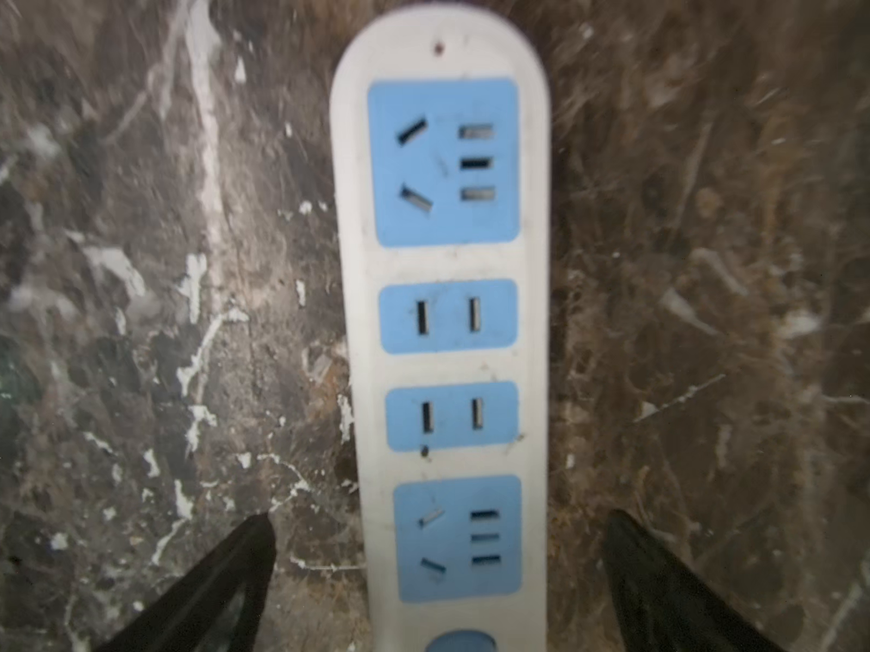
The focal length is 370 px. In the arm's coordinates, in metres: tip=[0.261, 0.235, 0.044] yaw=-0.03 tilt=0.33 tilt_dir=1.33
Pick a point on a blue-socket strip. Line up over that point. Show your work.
Blue-socket strip: pixel (443, 128)
Where the gripper would land: (432, 526)
Gap right in the picture ~ 0.002 m
Gap up in the picture ~ 0.092 m
Picture right, in the arm's axes = (cos(yaw), sin(yaw)) = (cos(-0.03), sin(-0.03)) = (1.000, -0.030)
Picture up, in the arm's axes = (-sin(yaw), cos(yaw)) = (0.030, 1.000)
Move = gap right * picture right + gap up * picture up = 0.002 * (1.000, -0.030) + 0.092 * (0.030, 1.000) = (0.005, 0.092) m
New position = tip + move = (0.261, 0.235) + (0.005, 0.092) = (0.266, 0.327) m
Length of the move = sqrt(0.005**2 + 0.092**2) = 0.092 m
Already lined up (within 0.02 m)? 0.092 >= 0.02, so no
